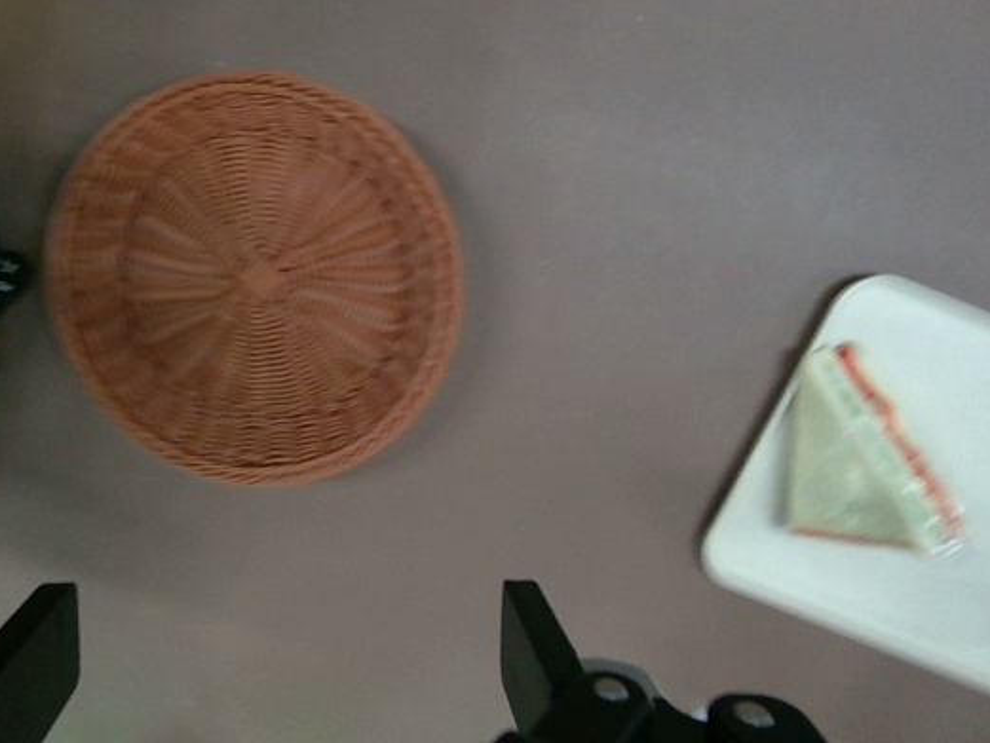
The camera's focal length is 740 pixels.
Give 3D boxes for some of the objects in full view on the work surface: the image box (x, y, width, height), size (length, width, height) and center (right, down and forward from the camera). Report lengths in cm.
- round brown wicker basket: [48, 72, 416, 413]; [28.7, 28.4, 5.4]; [-17.2, -6.5, 52.0] cm

